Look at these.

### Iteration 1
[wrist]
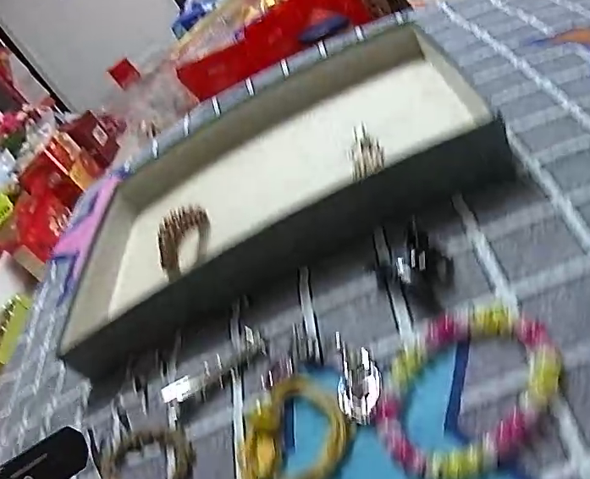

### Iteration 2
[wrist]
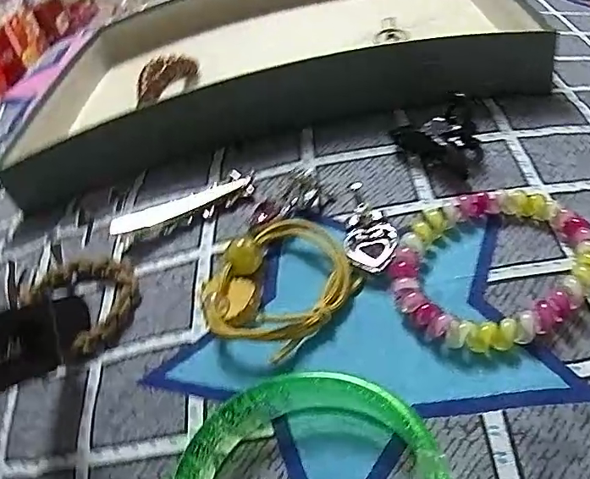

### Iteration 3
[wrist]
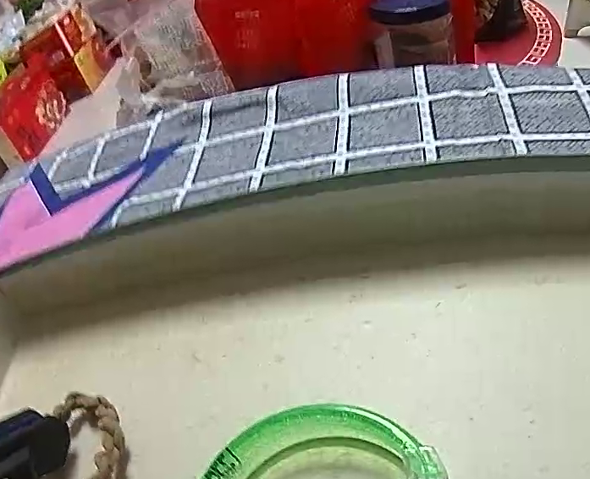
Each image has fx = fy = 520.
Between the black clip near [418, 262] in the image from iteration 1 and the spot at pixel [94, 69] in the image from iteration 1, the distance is 503.9 cm.
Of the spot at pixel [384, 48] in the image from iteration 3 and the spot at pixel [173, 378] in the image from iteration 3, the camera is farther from the spot at pixel [384, 48] in the image from iteration 3.
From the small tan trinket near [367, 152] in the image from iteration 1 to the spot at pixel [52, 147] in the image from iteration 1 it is 264.0 cm.
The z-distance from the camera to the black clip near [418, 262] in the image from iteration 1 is 21.7 cm.
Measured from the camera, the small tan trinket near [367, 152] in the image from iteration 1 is 31.2 cm away.
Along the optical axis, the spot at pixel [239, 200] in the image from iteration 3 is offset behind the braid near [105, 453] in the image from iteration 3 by 3.1 cm.
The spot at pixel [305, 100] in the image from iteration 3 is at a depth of 29.8 cm.
